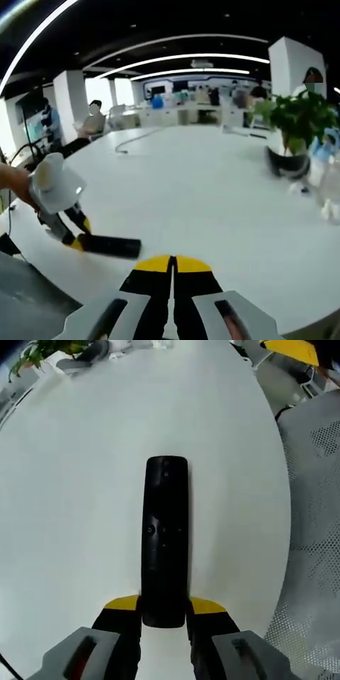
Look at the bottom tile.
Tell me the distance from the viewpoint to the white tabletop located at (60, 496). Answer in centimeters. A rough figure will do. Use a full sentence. The distance between the lens and the white tabletop located at (60, 496) is 14 centimeters.
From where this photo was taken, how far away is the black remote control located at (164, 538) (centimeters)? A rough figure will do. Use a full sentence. Seen from the camera, the black remote control located at (164, 538) lies at a depth of 10 centimeters.
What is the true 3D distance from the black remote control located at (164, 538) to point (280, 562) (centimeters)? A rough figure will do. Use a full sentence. From the black remote control located at (164, 538) to point (280, 562) it is 13 centimeters.
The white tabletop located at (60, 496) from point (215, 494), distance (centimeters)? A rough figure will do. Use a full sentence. The segment joining the white tabletop located at (60, 496) and point (215, 494) has a length of 17 centimeters.
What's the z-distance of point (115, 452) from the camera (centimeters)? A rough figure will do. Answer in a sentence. The distance from the camera to point (115, 452) comes out to 15 centimeters.
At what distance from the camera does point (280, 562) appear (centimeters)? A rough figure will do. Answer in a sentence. The distance from the camera to point (280, 562) comes out to 12 centimeters.
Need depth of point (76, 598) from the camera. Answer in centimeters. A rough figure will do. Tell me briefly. The scene depth at point (76, 598) is 11 centimeters.
